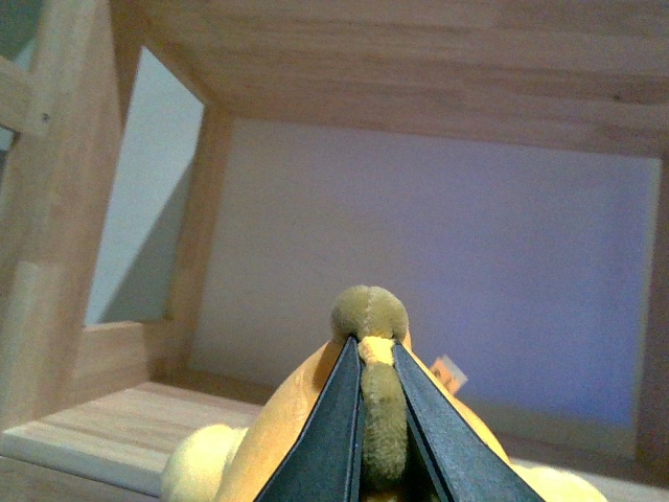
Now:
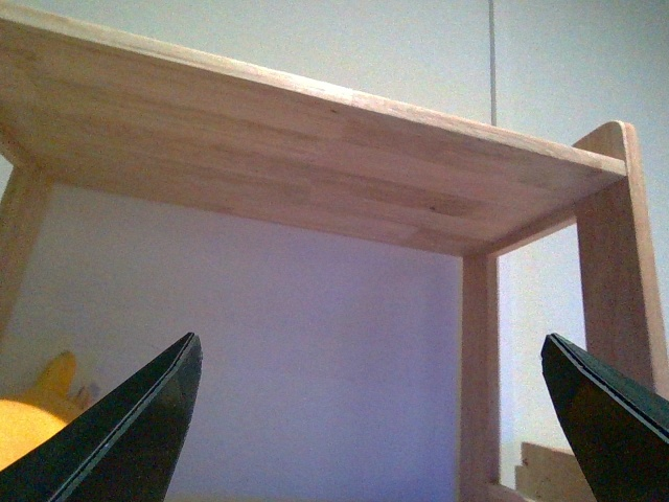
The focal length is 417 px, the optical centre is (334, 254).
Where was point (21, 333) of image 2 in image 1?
[222, 245]
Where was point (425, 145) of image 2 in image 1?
[606, 13]
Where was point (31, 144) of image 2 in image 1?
[214, 84]
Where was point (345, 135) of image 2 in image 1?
[501, 19]
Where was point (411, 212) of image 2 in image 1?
[588, 106]
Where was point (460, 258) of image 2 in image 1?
[657, 160]
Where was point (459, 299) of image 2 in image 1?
[653, 211]
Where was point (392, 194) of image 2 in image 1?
[562, 85]
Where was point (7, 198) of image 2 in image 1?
[202, 133]
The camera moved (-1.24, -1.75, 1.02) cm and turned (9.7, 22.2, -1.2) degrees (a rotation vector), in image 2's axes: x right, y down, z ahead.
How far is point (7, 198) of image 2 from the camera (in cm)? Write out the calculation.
Same point in image 1: (202, 133)
Lens distortion: small
Corrected for the turn = (202, 133) rotated by (-9.7, -22.2, 1.2) degrees = (0, 184)
Disparity in y = 184 - 198 = -14 px
Pixels from centre = 184 - 254 = -70 px
Depth = (focal length · move down - pixels from centre · move ahead) / disparity = (417 · (-1.75) - (-70) · 1.02) / (-14) = (-729.75 - (-71.4)) / (-14) = -658.35 / (-14) = 47.0 cm
